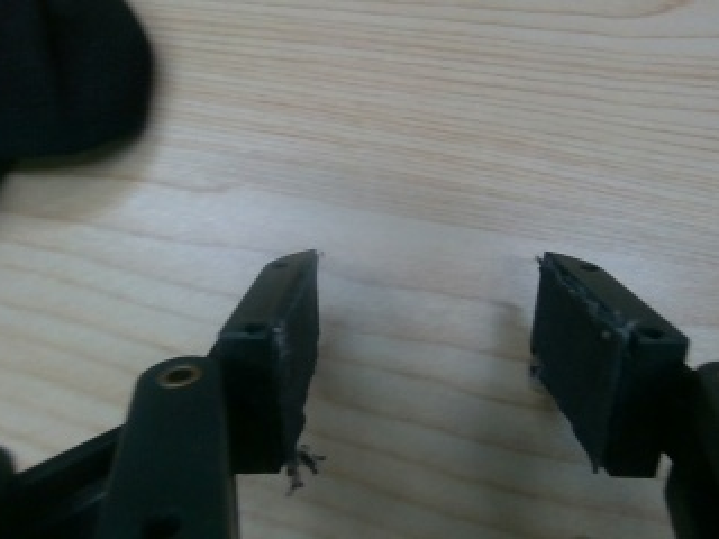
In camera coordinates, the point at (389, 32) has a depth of 0.150 m.
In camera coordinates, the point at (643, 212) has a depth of 0.121 m.
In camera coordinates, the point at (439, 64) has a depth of 0.144 m.
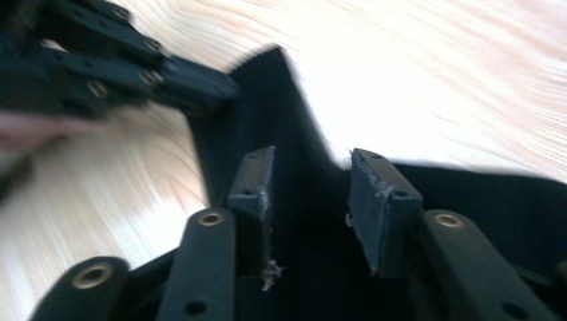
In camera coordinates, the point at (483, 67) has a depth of 0.163 m.
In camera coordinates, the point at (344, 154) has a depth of 0.159 m.
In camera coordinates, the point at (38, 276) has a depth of 0.168 m.
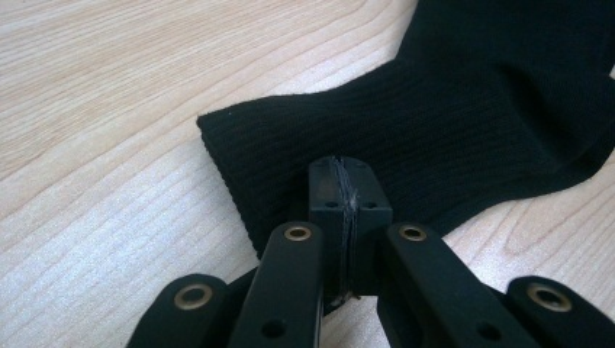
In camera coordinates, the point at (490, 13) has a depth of 0.169 m.
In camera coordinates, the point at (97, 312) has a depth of 0.096 m.
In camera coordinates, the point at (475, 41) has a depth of 0.155 m.
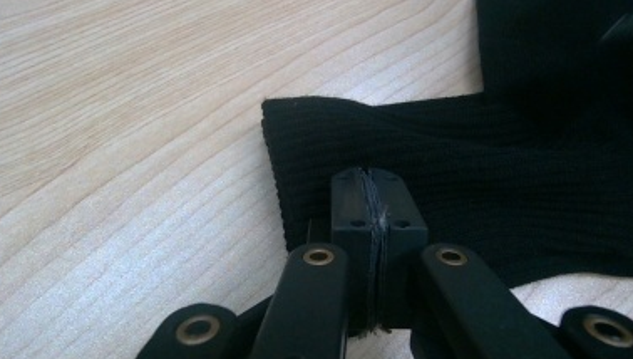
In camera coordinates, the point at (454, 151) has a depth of 0.110 m.
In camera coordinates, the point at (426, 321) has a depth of 0.072 m.
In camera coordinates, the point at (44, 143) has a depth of 0.132 m.
